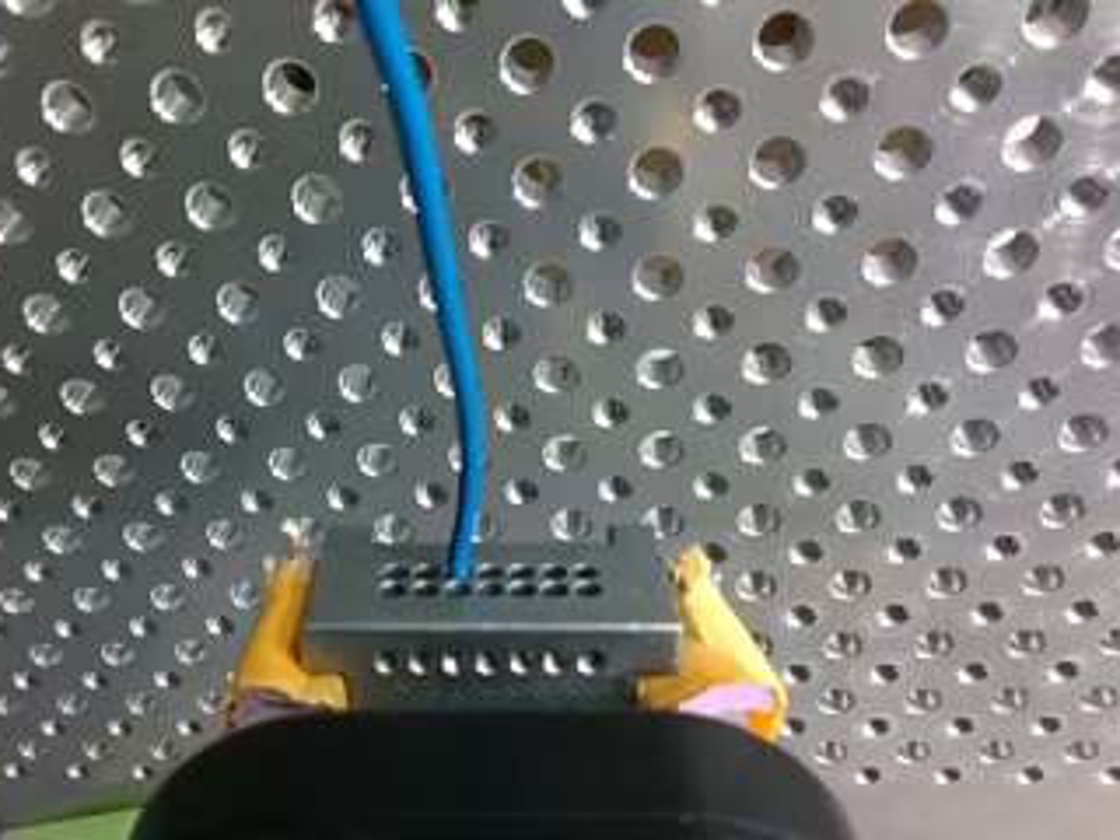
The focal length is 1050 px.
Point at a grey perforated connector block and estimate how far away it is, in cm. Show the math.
Pixel: (533, 638)
Edges: (306, 619), (677, 619)
Size in the image = 677 − 306 = 371 px
True size ≈ 4.0 cm
Depth = focal length × true size ÷ size in the image = 1050 × 4.0 ÷ 371 = 11.3 cm
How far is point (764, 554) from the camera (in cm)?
23.3
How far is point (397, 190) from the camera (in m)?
0.187
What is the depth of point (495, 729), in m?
0.085
